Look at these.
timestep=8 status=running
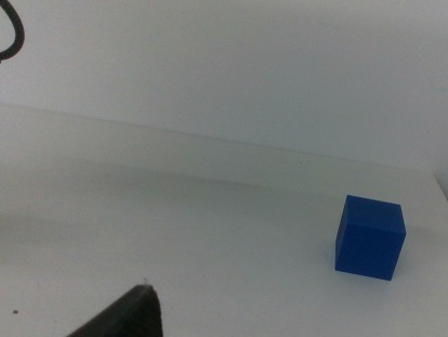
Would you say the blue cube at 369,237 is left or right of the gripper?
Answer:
right
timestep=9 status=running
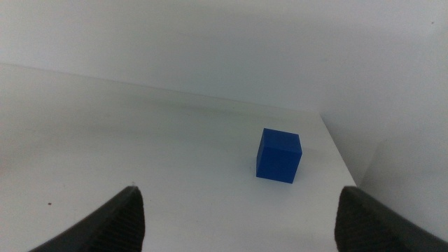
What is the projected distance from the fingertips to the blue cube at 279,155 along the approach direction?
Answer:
approx. 263 millimeters
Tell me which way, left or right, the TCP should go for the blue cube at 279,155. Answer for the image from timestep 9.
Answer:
right
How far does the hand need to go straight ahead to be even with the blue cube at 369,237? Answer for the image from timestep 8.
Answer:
approx. 260 millimeters
